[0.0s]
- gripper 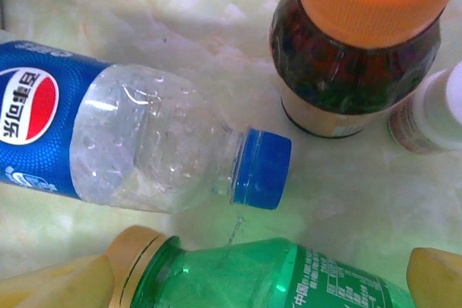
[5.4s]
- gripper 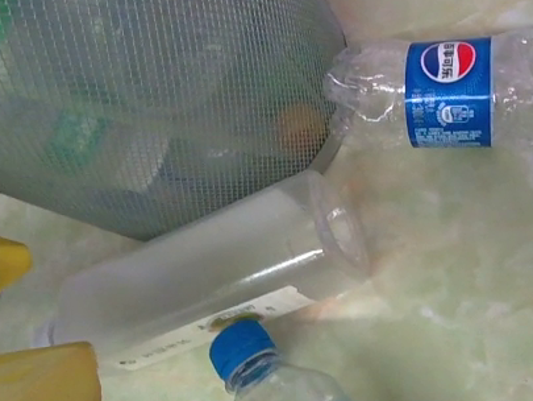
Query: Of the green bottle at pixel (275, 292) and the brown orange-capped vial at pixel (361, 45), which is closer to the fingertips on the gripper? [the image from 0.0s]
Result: the green bottle
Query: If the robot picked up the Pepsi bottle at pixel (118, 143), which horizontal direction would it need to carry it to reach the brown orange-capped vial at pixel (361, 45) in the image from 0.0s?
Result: right
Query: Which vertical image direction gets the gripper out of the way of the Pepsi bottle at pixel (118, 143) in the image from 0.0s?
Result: down
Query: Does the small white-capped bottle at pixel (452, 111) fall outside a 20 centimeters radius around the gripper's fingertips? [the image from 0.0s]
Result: no
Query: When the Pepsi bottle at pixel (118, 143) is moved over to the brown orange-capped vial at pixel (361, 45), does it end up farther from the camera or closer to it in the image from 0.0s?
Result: closer
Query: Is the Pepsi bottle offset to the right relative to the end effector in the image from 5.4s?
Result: yes
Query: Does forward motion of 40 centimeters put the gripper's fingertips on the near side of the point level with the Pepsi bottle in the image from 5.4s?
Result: no
